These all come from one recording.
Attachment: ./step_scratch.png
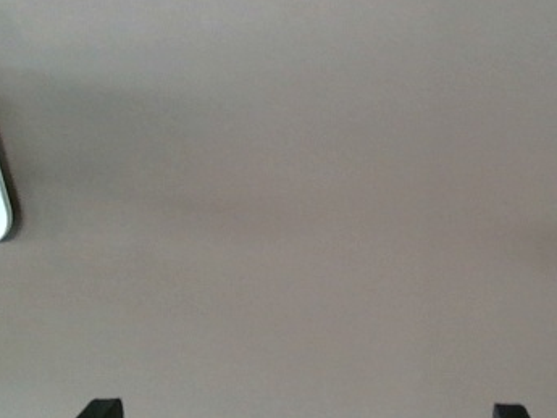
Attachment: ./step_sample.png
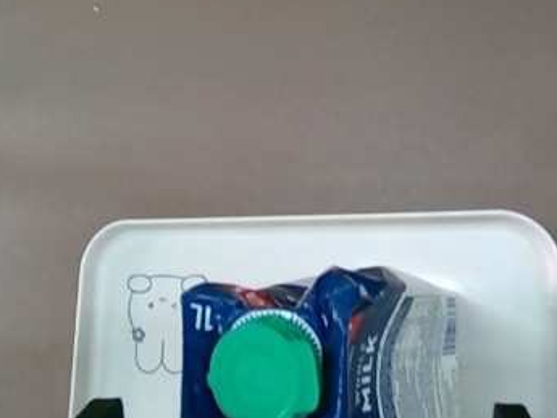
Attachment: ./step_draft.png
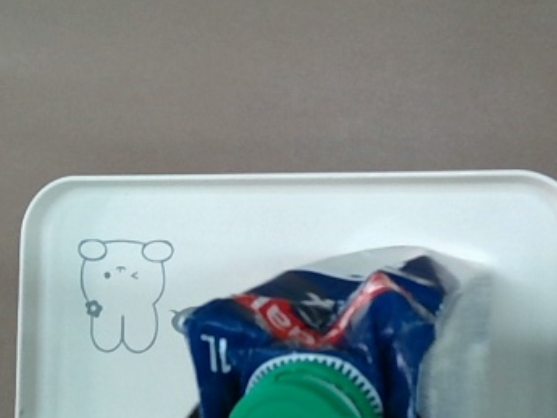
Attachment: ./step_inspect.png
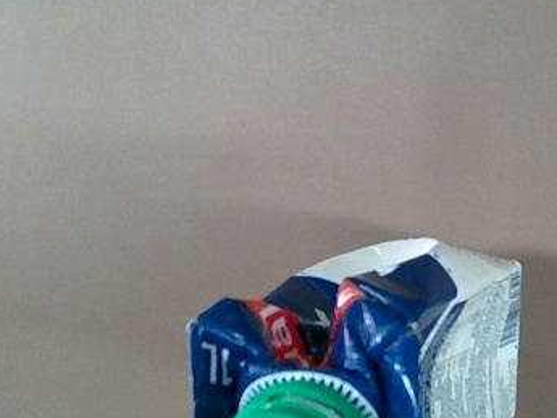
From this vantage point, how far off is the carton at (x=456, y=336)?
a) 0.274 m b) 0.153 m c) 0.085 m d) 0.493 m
b
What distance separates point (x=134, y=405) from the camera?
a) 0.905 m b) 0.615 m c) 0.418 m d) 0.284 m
c
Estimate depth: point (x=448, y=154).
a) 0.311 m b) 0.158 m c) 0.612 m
a
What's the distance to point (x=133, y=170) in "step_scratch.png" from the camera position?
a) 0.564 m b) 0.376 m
a
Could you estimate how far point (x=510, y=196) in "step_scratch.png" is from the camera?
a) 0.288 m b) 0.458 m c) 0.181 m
b
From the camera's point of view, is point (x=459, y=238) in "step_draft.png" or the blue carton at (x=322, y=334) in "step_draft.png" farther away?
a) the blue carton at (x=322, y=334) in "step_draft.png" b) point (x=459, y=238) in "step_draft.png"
b
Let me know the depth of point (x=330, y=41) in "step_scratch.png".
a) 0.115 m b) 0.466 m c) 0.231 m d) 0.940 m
b
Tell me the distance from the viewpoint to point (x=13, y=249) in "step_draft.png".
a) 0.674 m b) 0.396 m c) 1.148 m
b
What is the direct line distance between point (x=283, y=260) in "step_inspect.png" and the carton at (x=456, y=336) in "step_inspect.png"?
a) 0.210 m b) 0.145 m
a
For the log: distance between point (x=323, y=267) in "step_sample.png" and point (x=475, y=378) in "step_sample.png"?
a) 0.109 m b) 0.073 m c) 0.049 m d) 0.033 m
a
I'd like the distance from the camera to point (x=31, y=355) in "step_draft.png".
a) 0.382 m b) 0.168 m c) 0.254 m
a
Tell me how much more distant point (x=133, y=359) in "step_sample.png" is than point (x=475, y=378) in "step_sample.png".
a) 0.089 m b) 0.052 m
a
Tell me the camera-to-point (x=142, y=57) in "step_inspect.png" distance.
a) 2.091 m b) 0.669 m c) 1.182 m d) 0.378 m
d
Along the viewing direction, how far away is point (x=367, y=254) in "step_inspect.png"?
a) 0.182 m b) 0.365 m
a
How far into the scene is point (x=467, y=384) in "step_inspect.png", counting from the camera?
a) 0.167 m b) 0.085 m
a
